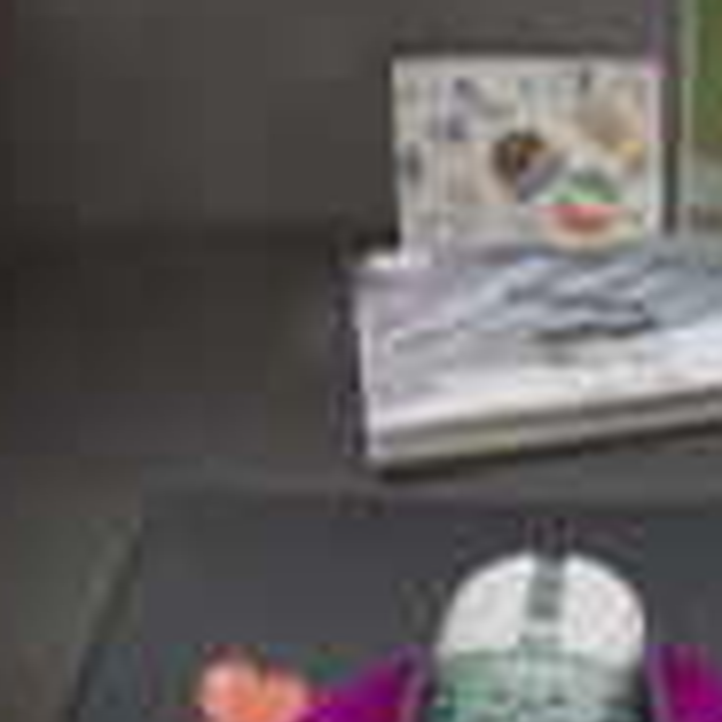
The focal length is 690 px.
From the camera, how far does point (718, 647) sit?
211 mm

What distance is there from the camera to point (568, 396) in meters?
0.33

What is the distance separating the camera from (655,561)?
0.830ft

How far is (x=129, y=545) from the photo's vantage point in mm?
301

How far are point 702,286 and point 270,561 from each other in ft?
1.12

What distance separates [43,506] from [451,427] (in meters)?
0.22

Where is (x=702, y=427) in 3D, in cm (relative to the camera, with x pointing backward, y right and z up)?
(-32.5, 17.6, -3.4)

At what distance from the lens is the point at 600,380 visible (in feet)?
1.15

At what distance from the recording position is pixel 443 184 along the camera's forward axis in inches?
20.51

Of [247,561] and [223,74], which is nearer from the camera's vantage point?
[247,561]

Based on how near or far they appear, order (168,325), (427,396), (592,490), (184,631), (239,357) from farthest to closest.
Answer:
(168,325), (239,357), (427,396), (592,490), (184,631)

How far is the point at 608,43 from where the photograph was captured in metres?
0.48

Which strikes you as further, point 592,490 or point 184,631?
point 592,490

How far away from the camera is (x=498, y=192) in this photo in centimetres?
51.9

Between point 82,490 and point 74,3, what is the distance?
0.51 m

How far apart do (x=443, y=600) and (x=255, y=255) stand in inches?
15.51

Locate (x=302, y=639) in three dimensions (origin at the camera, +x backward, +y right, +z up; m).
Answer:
(-0.245, -0.026, -0.104)

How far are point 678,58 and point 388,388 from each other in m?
0.37

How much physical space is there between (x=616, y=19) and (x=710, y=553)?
422 millimetres

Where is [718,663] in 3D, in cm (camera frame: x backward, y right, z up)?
(-20.6, 12.4, -11.0)

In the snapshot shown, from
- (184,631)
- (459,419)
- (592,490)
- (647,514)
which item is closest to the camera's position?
(184,631)

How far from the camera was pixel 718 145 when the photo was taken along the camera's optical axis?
1.427 ft

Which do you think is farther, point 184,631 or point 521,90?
point 521,90
